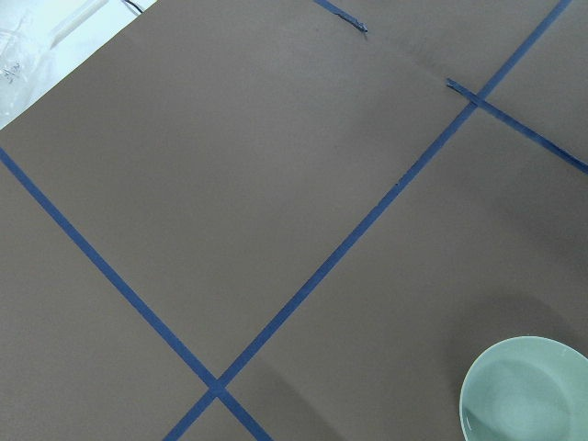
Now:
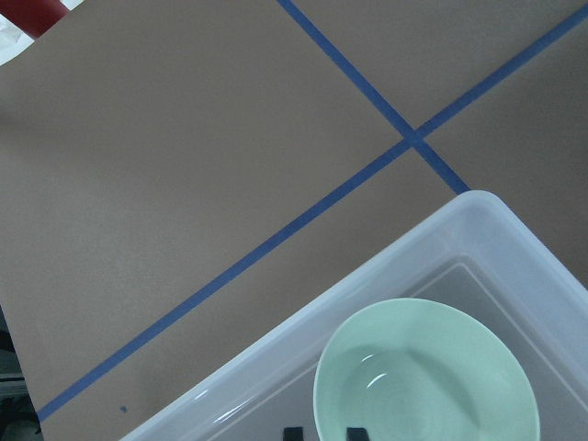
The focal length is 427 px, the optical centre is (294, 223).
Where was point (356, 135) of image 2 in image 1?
[167, 392]
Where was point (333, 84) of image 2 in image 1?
[142, 340]
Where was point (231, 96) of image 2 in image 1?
[43, 358]
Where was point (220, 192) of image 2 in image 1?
out of view
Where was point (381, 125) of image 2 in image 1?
[188, 379]
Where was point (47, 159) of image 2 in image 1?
out of view
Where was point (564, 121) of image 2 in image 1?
[330, 363]
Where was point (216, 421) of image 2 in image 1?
out of view
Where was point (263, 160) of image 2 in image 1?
[82, 427]
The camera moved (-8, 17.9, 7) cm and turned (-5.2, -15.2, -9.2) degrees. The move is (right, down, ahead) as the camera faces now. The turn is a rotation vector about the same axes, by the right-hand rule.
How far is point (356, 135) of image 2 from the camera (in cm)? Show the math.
Same point in image 1: (167, 392)
Lens distortion: small
With the camera's turn undone = (167, 392) rotated by (5.2, 15.2, 9.2) degrees = (265, 330)
Disparity in y = 330 - 135 = 195 px
Pixels from centre = 330 - 223 = 107 px
Depth = (focal length * move down - pixels from centre * move ahead) / disparity = (427 * 17.9 - 107 * 7) / 195 = (7643.3 - 749) / 195 = 6894.3 / 195 = 35.4 cm
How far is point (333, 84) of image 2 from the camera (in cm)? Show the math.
Same point in image 1: (142, 340)
Lens distortion: small
With the camera's turn undone = (142, 340) rotated by (5.2, 15.2, 9.2) degrees = (250, 279)
Disparity in y = 279 - 84 = 195 px
Pixels from centre = 279 - 223 = 56 px
Depth = (focal length * move down - pixels from centre * move ahead) / disparity = (427 * 17.9 - 56 * 7) / 195 = (7643.3 - 392) / 195 = 7251.3 / 195 = 37.2 cm
